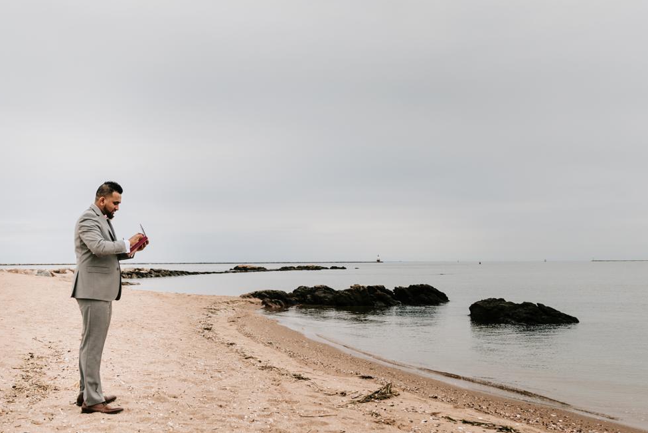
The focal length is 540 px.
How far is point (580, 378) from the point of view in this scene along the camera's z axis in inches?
605

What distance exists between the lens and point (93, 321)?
21.6 ft

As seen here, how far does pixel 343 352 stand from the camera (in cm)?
1788

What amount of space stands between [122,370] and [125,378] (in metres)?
0.74

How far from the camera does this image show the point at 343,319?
31.8m

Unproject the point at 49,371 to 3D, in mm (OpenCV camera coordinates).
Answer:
(-4541, 2559, 8871)

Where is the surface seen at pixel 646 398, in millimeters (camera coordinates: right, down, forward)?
(7335, 4136, 13246)

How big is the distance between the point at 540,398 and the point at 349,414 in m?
6.33

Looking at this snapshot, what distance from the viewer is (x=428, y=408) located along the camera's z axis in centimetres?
902

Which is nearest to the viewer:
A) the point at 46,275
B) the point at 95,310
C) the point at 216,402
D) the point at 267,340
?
the point at 95,310

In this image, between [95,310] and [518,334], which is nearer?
[95,310]

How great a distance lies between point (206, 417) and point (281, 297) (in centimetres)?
3600

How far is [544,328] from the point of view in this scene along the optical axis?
2869cm

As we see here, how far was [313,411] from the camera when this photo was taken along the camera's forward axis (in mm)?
7878

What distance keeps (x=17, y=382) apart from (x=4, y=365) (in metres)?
1.20

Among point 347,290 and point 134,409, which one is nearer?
point 134,409

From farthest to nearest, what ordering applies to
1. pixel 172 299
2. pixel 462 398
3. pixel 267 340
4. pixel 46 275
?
1. pixel 46 275
2. pixel 172 299
3. pixel 267 340
4. pixel 462 398

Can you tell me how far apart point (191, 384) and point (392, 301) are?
36556 mm

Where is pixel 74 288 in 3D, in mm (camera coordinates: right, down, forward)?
(-3143, 907, 6697)

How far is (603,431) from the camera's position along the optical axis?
9.58 meters

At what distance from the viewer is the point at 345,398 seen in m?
9.08

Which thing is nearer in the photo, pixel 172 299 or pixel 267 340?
pixel 267 340

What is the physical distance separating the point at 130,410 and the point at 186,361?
4.41 m
